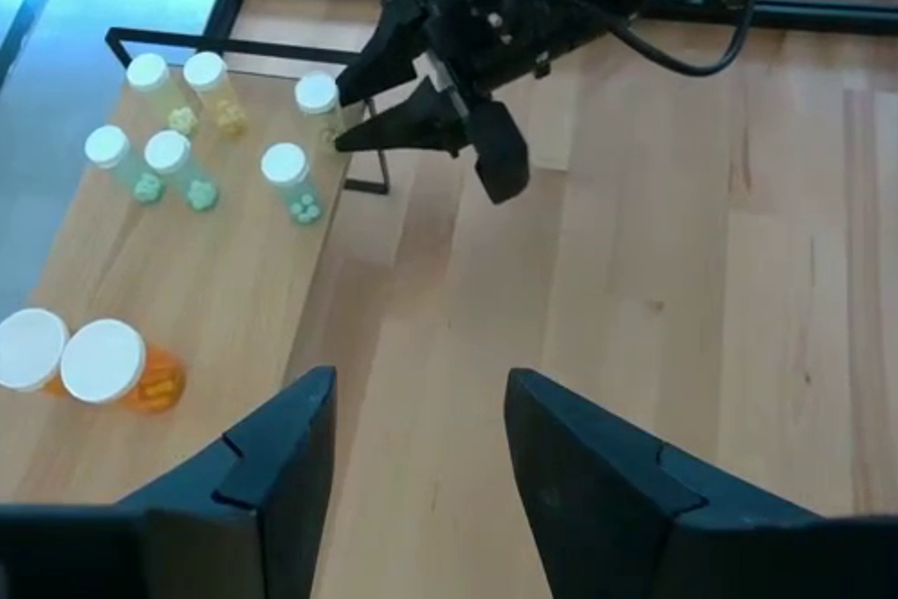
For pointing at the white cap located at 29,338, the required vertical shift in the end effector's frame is down.
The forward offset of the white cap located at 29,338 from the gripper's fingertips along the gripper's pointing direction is 0.198m.
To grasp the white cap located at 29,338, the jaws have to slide left.
